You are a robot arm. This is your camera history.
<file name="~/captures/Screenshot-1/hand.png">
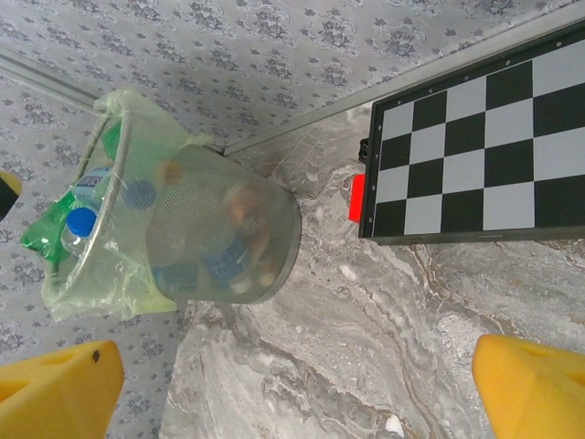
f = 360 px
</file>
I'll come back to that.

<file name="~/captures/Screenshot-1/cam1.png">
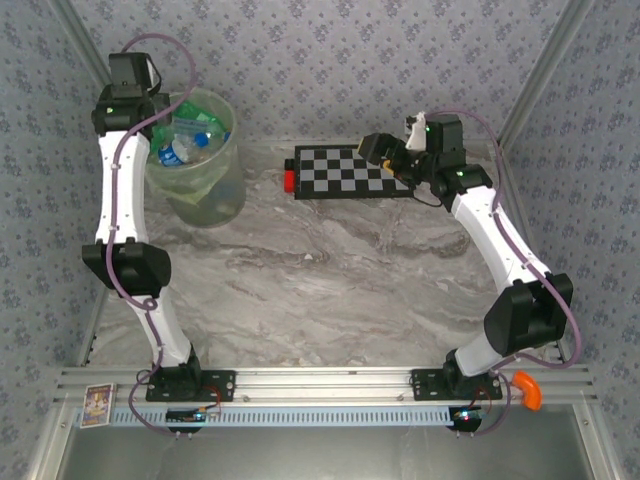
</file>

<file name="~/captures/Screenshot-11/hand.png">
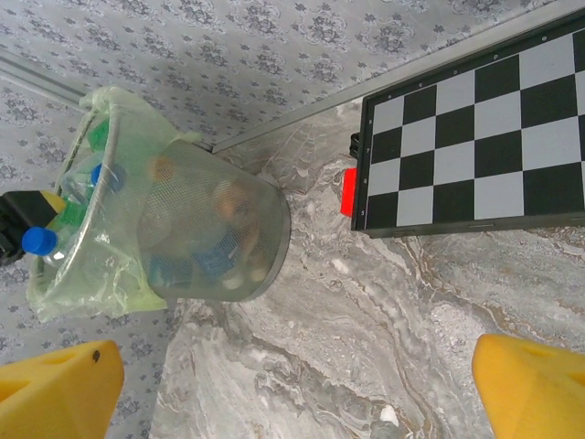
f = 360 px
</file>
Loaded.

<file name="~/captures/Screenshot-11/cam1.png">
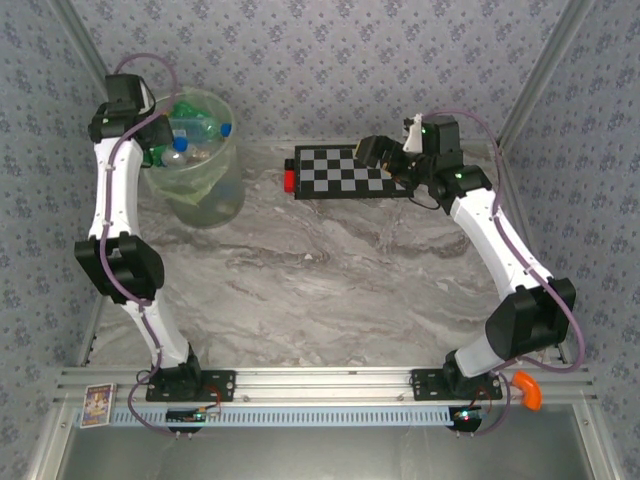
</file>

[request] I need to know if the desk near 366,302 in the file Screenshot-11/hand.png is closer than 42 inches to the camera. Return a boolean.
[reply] True
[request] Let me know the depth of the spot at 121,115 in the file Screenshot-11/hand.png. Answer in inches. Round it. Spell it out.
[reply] Fifteen inches.
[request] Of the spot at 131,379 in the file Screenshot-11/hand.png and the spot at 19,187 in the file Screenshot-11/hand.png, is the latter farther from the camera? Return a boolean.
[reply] False
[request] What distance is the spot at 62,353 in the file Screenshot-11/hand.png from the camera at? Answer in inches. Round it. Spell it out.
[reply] Three inches.
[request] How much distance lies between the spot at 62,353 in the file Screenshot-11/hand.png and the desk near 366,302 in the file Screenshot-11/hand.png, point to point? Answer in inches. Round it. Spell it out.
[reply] Fifteen inches.
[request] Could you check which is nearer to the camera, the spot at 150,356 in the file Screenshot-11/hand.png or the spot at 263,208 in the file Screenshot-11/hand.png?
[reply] The spot at 263,208 in the file Screenshot-11/hand.png.
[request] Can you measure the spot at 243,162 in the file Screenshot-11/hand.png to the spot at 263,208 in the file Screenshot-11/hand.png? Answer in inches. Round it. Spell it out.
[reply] Nine inches.
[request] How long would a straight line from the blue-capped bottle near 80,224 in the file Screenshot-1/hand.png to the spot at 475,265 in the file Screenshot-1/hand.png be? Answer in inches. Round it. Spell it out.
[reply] Seventeen inches.
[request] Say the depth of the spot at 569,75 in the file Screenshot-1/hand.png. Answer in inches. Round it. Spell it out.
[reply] Twelve inches.
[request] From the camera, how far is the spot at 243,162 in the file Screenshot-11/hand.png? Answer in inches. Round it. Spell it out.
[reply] Twenty-eight inches.
